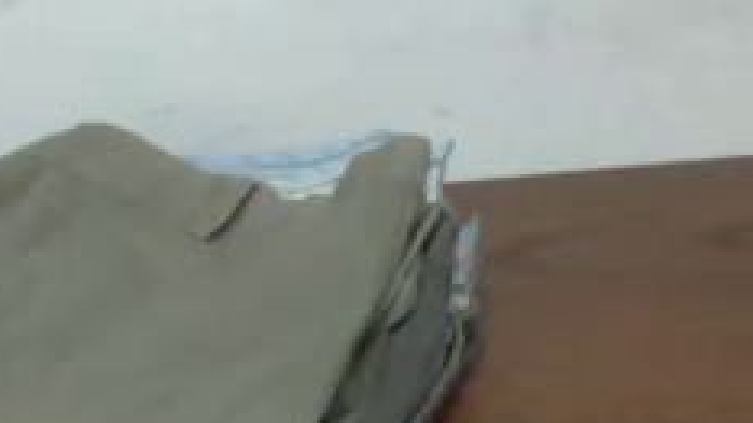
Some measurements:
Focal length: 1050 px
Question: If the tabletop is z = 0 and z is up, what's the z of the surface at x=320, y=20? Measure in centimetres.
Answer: 9.9

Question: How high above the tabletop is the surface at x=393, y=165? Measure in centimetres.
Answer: 7.4

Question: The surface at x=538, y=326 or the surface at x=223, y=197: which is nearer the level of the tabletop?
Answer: surface at x=538, y=326

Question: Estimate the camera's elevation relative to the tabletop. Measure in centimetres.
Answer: 24.5

